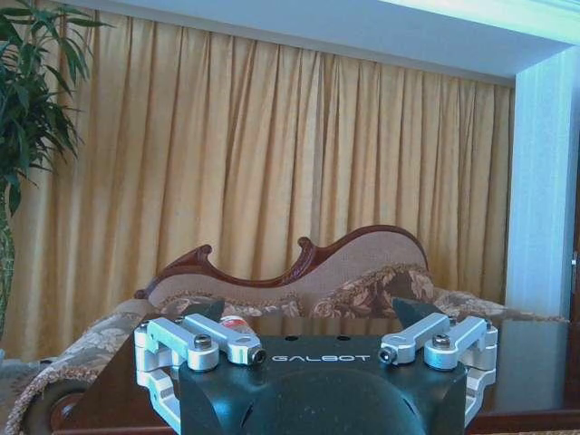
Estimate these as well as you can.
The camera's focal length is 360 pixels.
| distance from camera to the spot at pixel <265, 91> | 2.58 m. |
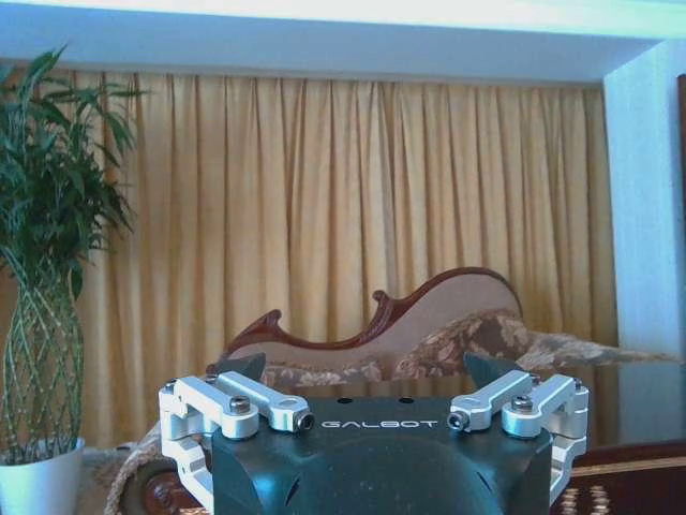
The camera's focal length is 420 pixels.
| distance from camera to the spot at pixel <90, 315> | 2.51 m. |
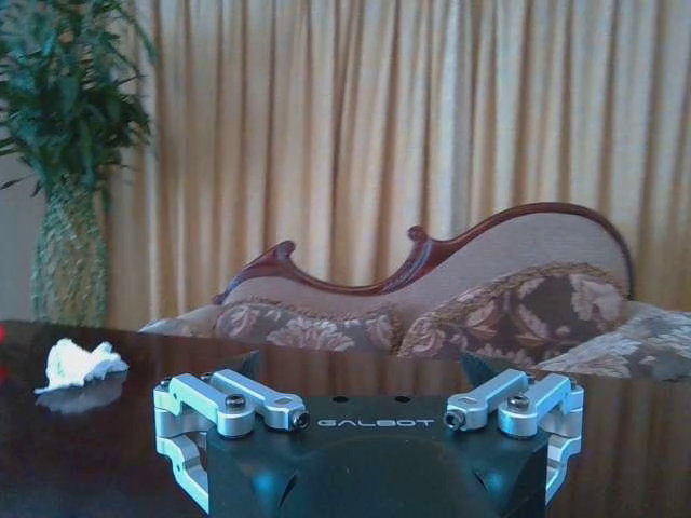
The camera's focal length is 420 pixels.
| distance from camera to the spot at pixel <221, 99> | 2.42 m. |
